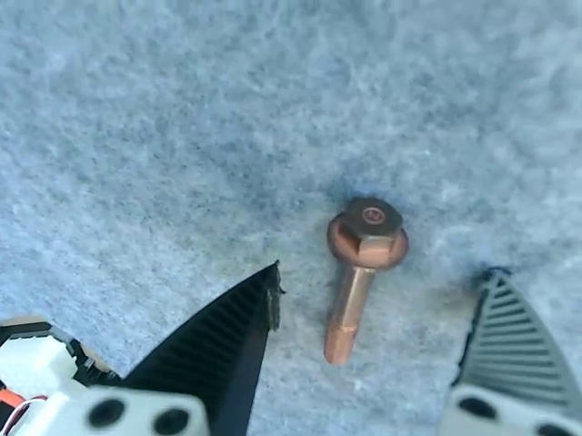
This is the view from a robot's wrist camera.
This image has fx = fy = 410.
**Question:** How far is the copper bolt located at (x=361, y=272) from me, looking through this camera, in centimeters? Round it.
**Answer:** Roughly 11 centimeters from the viewpoint.

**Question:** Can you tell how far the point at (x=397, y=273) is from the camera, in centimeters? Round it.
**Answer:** Maybe 12 centimeters.

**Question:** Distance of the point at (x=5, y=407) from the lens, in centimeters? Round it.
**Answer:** Roughly 25 centimeters from the viewpoint.

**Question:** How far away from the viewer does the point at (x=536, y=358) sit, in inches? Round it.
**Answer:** Estimated at 3 inches.

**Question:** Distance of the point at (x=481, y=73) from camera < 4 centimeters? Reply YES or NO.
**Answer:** NO

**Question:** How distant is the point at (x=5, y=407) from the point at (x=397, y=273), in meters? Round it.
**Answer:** Around 0.26 meters, point to point.

